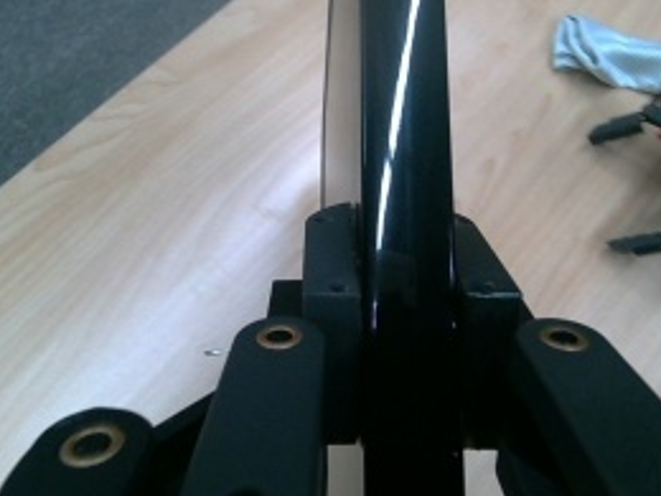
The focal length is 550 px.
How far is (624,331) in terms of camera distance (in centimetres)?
43.3

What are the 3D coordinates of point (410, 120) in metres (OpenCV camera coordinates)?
(0.013, -0.020, 0.089)

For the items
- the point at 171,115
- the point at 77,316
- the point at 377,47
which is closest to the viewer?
the point at 377,47

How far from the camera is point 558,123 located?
1.540 feet

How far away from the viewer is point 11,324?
380 millimetres

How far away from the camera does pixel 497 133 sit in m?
0.460

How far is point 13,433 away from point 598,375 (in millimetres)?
399

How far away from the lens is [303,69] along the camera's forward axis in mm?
452

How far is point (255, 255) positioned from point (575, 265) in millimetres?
254

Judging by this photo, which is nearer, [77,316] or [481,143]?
[77,316]

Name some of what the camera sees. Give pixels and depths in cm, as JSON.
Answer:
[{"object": "board", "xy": [402, 92], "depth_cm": 8.9}, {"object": "cloth", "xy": [624, 52], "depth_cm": 46.4}]

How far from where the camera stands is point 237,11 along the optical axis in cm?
45.8

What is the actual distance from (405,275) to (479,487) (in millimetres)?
362

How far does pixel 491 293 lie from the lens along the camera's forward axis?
0.081 m

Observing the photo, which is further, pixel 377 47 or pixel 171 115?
pixel 171 115

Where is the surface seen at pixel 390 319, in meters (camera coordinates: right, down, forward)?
(0.009, 0.011, 0.083)

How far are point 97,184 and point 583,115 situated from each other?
1.321ft

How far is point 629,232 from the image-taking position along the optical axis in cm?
45.4
